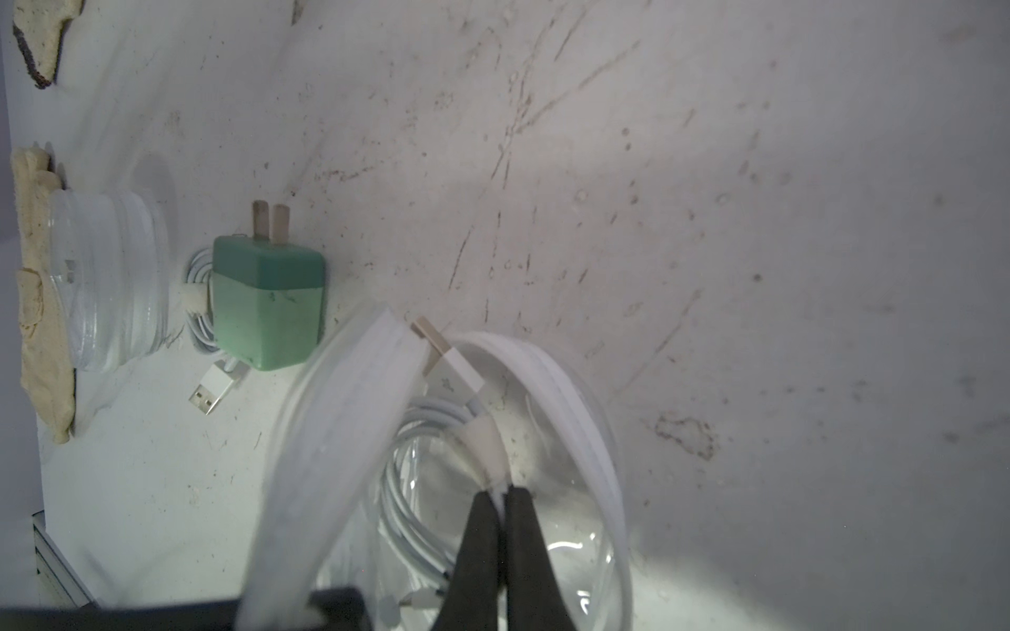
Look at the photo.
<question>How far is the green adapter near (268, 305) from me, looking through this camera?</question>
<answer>approximately 135mm</answer>
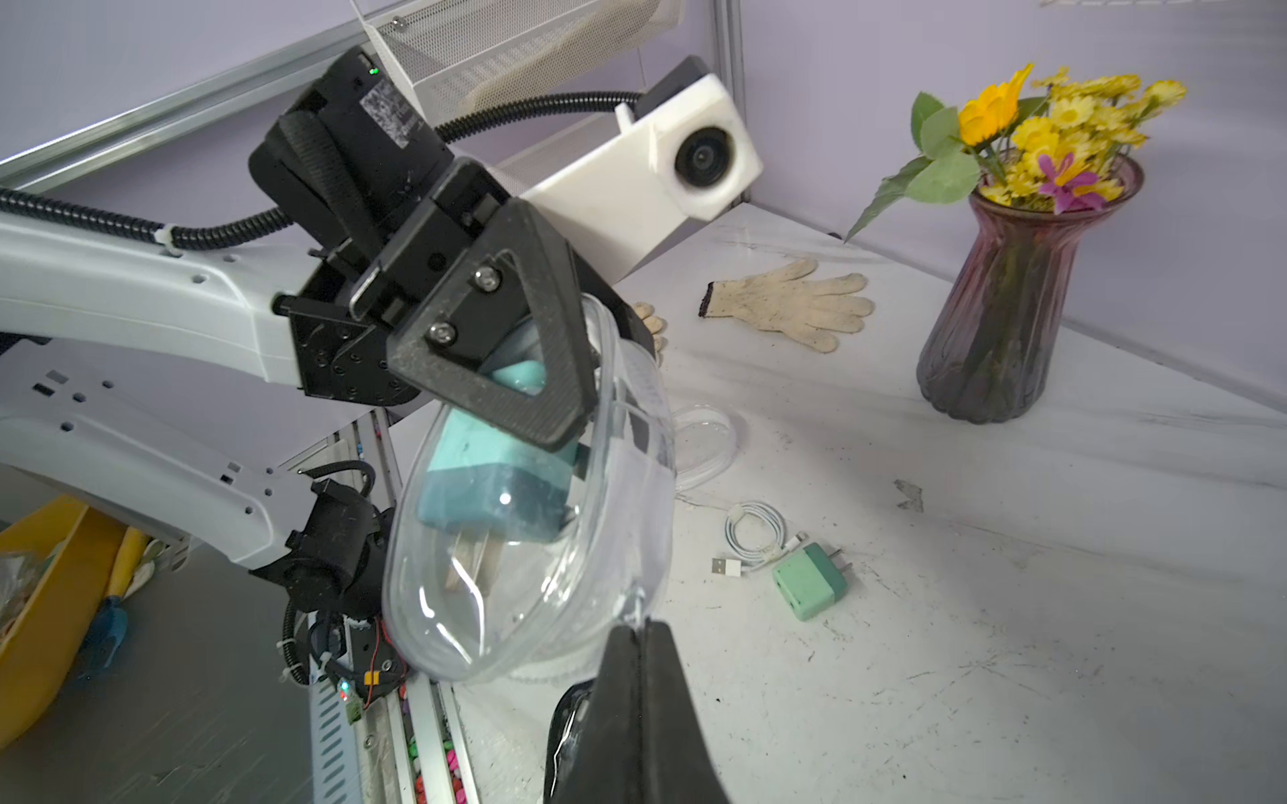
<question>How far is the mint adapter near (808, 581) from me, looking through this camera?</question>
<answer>approximately 368mm</answer>
